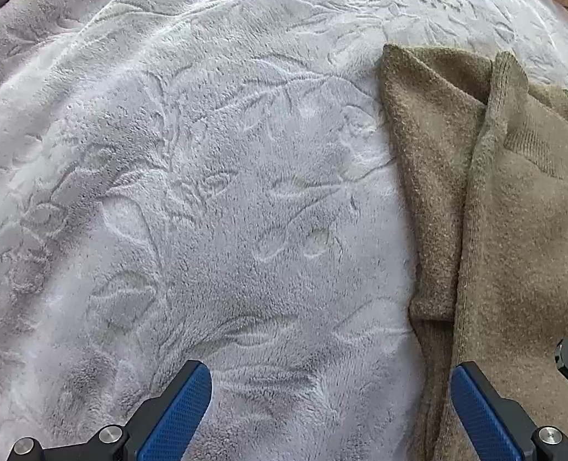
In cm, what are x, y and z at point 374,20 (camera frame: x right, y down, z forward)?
(5.6, -14.7, 19.6)

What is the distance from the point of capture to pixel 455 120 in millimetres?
189

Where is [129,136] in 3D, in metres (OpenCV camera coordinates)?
(-0.075, -0.046, 0.148)

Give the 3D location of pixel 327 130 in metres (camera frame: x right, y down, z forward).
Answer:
(0.021, -0.052, 0.169)

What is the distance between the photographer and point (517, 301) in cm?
15.5

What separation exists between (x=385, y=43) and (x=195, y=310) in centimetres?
19.5

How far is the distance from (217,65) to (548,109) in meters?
0.265

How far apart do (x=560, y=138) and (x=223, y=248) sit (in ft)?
0.886

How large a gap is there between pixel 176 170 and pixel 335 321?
0.100 meters

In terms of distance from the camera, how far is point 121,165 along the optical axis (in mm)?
145

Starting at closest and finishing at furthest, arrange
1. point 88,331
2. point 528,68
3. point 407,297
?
point 88,331
point 407,297
point 528,68

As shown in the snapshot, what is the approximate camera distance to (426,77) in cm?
18.7

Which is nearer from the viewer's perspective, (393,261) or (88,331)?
(88,331)

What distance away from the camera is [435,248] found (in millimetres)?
156

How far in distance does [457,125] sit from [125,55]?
201 millimetres

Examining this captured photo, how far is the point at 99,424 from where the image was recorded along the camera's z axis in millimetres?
119

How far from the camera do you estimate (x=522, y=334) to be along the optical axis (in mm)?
155

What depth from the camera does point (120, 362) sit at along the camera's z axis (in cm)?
12.8

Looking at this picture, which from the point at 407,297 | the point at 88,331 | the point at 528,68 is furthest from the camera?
the point at 528,68

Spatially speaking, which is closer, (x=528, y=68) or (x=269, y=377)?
(x=269, y=377)

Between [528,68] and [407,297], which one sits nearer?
[407,297]

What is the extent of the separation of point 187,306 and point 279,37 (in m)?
0.153

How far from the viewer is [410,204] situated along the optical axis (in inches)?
6.66
